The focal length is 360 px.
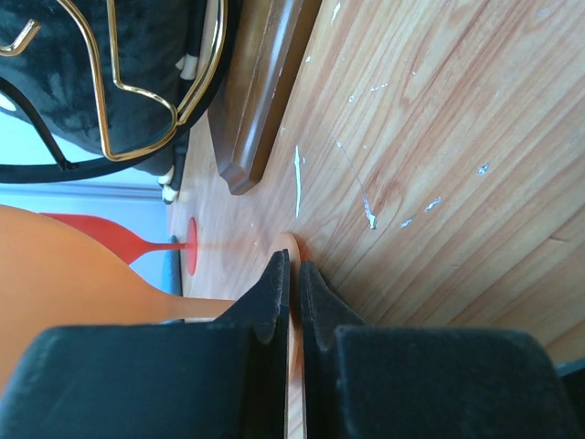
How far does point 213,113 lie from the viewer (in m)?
0.266

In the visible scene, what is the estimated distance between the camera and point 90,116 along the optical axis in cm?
43.3

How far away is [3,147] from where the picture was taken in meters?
0.733

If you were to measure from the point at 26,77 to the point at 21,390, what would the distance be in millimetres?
491

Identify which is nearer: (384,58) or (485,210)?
(485,210)

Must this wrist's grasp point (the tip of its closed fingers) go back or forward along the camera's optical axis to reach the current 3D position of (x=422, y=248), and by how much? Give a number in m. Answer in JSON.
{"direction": "back", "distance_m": 0.056}

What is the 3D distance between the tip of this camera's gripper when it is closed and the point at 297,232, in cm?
2.2

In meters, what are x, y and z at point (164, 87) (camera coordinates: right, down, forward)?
(-0.168, -0.171, 0.448)

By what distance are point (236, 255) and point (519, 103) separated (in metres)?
0.223

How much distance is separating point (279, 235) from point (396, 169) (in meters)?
0.091

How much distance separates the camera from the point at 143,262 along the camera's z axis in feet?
2.598

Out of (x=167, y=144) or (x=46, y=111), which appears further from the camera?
(x=46, y=111)

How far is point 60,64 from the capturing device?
0.382m

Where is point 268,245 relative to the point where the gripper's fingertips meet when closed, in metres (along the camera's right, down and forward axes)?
(-0.016, -0.006, 0.053)

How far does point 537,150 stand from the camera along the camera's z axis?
0.218ft

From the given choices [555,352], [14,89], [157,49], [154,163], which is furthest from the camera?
[154,163]

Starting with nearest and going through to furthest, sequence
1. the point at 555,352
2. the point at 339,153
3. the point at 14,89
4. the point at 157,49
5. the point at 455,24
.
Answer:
the point at 555,352
the point at 455,24
the point at 339,153
the point at 14,89
the point at 157,49

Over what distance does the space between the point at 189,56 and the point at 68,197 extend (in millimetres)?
587

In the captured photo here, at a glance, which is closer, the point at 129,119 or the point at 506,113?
the point at 506,113

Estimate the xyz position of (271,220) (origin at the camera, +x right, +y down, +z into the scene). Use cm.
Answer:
(-1.5, -0.1, 20.0)

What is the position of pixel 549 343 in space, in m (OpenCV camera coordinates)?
(0.046, 0.022, 0.064)

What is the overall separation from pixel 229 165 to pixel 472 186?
16.3 cm

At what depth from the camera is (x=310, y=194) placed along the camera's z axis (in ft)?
0.508

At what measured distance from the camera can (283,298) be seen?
0.100 meters

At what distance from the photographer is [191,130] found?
496 mm

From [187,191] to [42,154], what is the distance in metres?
0.479

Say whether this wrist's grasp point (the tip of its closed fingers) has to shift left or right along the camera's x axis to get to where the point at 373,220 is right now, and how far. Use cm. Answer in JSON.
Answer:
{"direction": "right", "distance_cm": 2.5}
